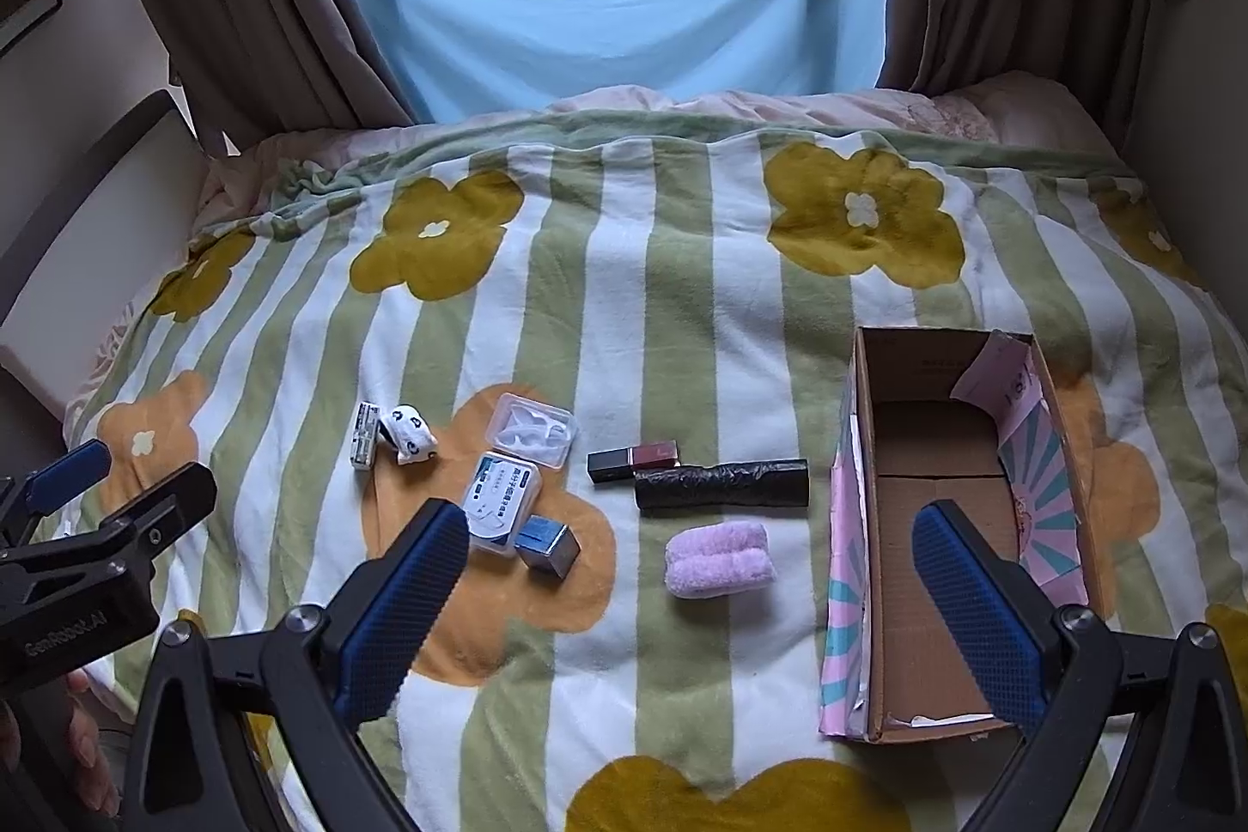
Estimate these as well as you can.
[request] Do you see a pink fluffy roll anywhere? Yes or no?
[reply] Yes
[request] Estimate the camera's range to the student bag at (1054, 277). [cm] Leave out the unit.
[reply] Not visible
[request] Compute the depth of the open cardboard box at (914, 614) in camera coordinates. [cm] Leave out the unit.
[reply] 35.1
